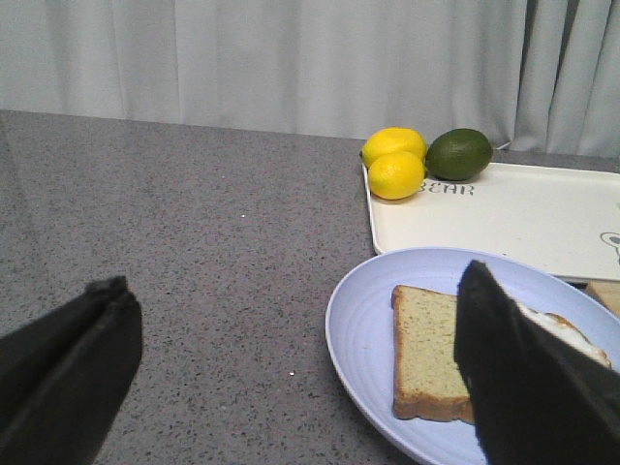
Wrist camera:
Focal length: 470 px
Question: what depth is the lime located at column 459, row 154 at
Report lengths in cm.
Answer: 60.1 centimeters.

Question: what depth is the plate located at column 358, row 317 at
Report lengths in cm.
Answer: 37.3 centimeters.

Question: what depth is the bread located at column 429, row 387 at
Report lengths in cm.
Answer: 29.8 centimeters.

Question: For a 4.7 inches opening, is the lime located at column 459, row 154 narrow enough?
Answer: Yes.

